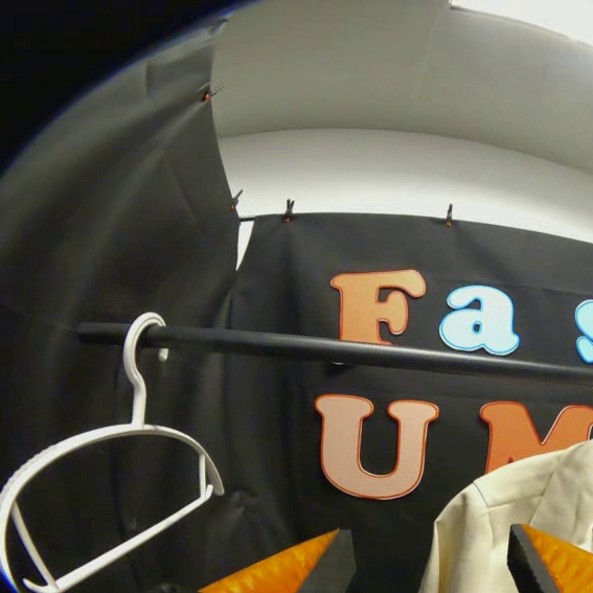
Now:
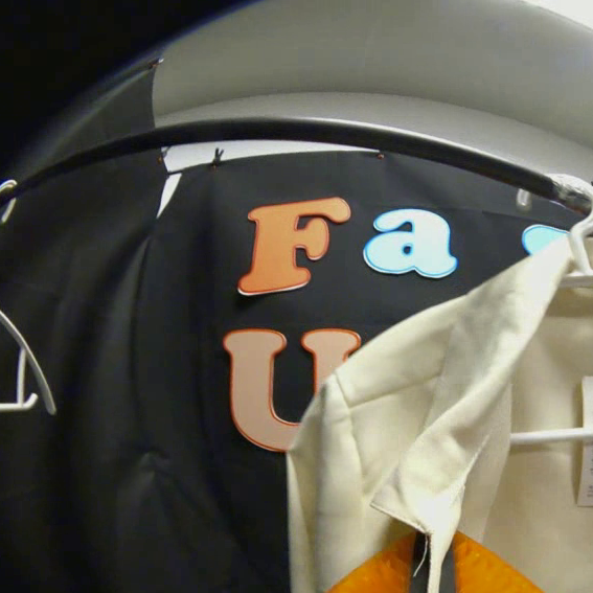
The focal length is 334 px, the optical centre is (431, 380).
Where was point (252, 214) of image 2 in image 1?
[335, 282]
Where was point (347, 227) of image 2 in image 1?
[424, 302]
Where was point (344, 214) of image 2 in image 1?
[420, 289]
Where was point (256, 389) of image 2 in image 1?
[346, 447]
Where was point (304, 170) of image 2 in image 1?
[378, 235]
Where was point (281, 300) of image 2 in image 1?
[369, 371]
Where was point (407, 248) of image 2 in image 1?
[477, 326]
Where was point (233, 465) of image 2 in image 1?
[317, 505]
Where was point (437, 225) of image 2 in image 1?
[503, 303]
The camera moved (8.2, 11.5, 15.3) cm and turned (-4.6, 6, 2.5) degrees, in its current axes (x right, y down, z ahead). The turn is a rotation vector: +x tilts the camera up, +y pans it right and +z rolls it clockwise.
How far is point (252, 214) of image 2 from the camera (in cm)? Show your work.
Match in image 1: (335, 282)
Lens distortion: too large to triangulate
Estimated depth ≈ 67.9 cm
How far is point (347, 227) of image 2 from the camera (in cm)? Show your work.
Match in image 1: (424, 302)
Lens distortion: too large to triangulate
Estimated depth ≈ 73.2 cm
